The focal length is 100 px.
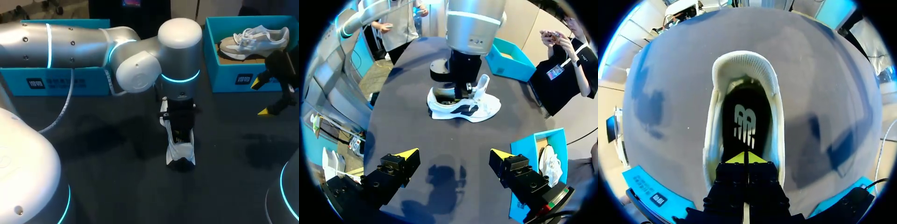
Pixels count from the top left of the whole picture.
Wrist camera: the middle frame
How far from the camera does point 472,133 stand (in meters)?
0.364

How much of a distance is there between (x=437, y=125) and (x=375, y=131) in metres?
0.290

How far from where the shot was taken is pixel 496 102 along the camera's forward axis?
1.205ft

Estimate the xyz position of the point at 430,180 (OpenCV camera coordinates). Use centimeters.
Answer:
(-8.6, 22.8, 27.5)

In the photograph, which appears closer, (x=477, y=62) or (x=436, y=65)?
(x=477, y=62)

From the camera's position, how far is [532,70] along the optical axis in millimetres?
447

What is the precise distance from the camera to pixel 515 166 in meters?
0.063

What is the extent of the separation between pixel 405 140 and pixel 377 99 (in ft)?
0.956

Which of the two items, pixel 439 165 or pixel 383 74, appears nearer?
pixel 439 165

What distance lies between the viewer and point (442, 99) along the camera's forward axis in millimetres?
366

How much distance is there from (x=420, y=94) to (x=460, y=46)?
12.99 inches

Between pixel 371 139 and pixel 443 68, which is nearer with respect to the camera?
pixel 443 68

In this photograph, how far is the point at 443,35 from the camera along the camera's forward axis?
5.200ft

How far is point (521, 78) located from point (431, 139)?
668mm

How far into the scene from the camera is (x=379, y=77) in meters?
1.456

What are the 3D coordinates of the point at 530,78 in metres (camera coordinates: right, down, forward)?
(0.577, -0.273, 0.552)

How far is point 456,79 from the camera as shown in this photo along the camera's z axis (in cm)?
22.2
